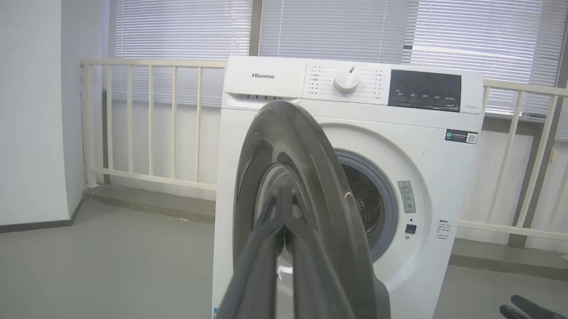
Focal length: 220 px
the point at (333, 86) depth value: 0.51m
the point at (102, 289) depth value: 0.83m
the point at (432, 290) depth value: 0.51m
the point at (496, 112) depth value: 1.08m
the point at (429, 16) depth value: 1.09m
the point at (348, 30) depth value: 1.18m
